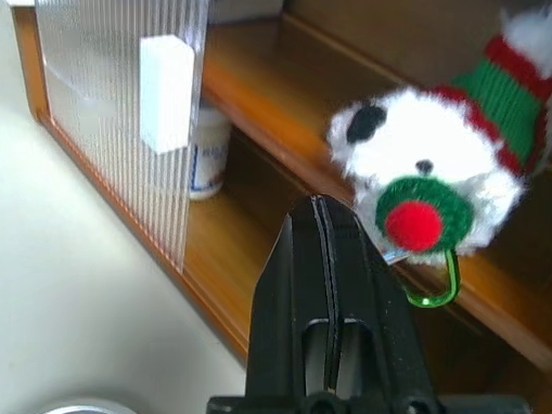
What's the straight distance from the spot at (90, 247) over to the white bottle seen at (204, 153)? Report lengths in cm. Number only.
12.1

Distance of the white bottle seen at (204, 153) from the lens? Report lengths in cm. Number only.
37.3

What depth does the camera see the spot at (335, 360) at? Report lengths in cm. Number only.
7.4

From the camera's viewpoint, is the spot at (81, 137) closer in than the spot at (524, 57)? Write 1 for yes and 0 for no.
0

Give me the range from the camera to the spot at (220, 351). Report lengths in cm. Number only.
29.9

